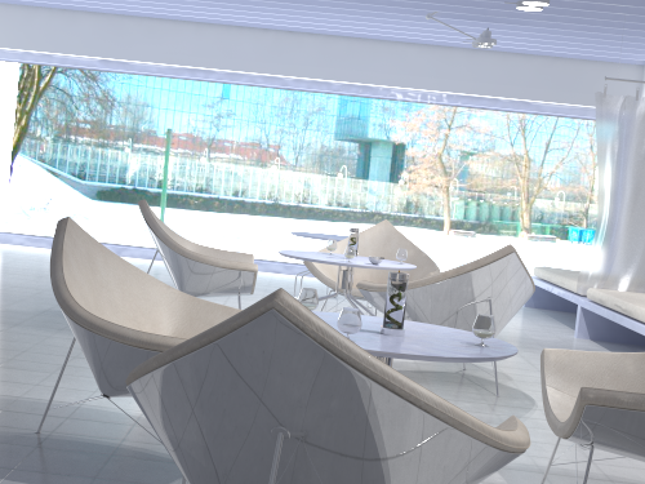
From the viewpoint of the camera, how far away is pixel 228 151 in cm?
1333

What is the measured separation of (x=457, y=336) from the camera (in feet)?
11.7

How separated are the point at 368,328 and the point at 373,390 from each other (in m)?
1.38

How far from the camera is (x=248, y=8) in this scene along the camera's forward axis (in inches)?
410

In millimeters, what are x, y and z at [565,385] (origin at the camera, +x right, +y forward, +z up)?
(823, 3948, -486)

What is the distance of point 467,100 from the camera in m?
11.7

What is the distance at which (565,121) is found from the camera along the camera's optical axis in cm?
1334

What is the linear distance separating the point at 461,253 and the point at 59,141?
4.88 meters

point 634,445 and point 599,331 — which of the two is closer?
point 634,445

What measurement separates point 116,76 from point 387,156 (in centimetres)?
330

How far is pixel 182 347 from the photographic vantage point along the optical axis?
2.25 meters

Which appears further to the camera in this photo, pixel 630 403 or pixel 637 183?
pixel 637 183

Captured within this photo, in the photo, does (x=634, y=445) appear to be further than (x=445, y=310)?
No

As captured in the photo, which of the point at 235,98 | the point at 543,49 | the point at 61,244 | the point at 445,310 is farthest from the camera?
the point at 235,98

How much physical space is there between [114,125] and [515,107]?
4.67 metres

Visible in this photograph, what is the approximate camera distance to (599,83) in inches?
455

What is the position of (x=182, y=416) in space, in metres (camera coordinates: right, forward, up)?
(-0.29, 2.35, -0.36)

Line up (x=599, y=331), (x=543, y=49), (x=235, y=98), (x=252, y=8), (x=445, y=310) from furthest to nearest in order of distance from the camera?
1. (x=235, y=98)
2. (x=543, y=49)
3. (x=252, y=8)
4. (x=599, y=331)
5. (x=445, y=310)

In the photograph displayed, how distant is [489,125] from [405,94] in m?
1.98

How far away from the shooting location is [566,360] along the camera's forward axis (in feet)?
13.2

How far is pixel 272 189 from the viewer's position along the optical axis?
13356 mm

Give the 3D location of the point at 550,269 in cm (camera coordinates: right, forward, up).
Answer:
(209, 1068, -25)

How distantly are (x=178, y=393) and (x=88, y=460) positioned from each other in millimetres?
1459
